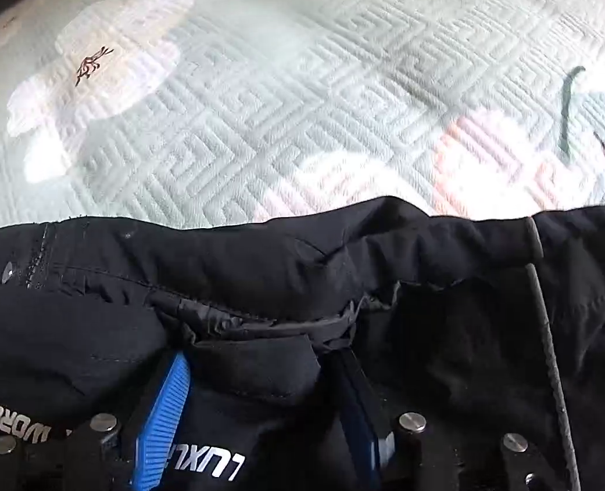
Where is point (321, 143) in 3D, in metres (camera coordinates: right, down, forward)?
(0.009, -0.047, 0.161)

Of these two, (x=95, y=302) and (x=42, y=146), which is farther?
(x=42, y=146)

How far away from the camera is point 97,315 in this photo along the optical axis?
0.445 ft

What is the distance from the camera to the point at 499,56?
6.61 inches

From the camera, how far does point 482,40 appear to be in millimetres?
172

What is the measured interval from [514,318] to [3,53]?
1.611 ft

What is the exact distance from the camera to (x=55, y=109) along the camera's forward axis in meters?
0.194

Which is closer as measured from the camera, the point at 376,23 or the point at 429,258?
the point at 429,258

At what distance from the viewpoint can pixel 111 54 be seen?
20.1 centimetres

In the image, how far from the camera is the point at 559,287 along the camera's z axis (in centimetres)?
13.0

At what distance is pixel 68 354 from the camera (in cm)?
12.6

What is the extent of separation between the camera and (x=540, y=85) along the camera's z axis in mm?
160

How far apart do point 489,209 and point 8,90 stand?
37.2 cm

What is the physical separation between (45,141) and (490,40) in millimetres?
294

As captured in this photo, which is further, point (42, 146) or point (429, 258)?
point (42, 146)

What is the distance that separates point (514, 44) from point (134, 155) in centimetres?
23.9

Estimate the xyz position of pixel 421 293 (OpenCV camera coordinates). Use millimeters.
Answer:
(47, 19, 134)

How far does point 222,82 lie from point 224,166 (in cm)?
5.5

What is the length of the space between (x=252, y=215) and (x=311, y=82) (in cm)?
7.8

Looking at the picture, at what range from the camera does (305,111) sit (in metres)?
0.167

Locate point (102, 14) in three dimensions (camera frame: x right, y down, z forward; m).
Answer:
(-0.163, -0.201, 0.222)
